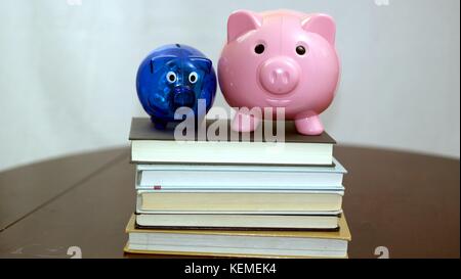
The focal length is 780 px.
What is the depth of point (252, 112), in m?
0.922
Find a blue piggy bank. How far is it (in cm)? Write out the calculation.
Pixel: (175, 83)
Endpoints: (141, 103), (210, 62)
Span in the image = sqrt((210 - 141)**2 + (103 - 62)**2) = 80 px
True span ~ 9.2 cm
Depth = focal length * true span / span in the image = 780 * 9.2 / 80 = 89.7 cm
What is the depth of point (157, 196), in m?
0.868
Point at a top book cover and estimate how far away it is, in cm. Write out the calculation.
Pixel: (219, 134)
Endpoints: (131, 130), (334, 140)
Span in the image = sqrt((334 - 131)**2 + (140 - 130)**2) = 203 px
True span ~ 23.7 cm
Depth = focal length * true span / span in the image = 780 * 23.7 / 203 = 91.1 cm
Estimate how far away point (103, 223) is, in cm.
92.8
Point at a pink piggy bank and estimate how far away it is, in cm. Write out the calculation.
Pixel: (280, 66)
Endpoints: (227, 42), (334, 94)
Span in the image = sqrt((334 - 227)**2 + (94 - 42)**2) = 119 px
True span ~ 13.7 cm
Depth = focal length * true span / span in the image = 780 * 13.7 / 119 = 89.8 cm
